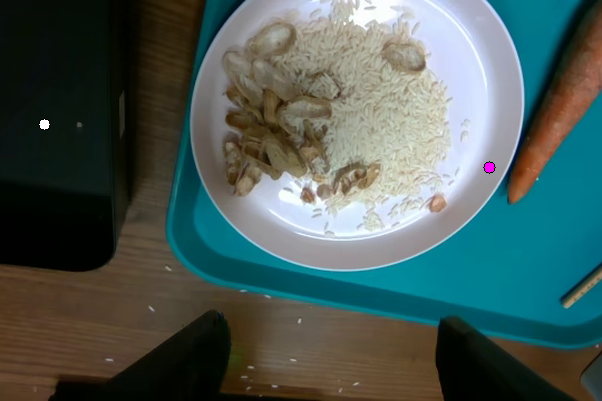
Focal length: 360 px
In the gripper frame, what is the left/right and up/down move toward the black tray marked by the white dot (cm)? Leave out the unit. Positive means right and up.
(-16.4, 2.2)

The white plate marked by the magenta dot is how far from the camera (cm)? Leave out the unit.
22.9

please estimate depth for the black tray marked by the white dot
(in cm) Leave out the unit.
20.2

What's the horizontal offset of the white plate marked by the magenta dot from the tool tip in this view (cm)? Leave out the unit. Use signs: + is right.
9.9

